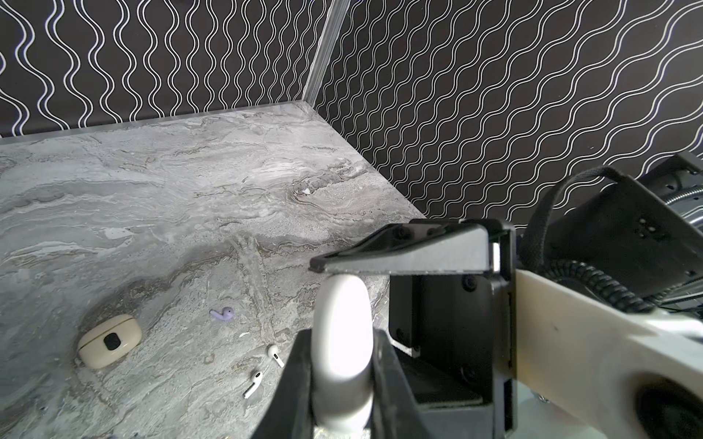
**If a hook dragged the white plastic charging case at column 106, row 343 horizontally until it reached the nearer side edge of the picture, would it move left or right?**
left

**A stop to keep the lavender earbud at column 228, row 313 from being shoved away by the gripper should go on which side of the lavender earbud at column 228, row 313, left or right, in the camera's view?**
left

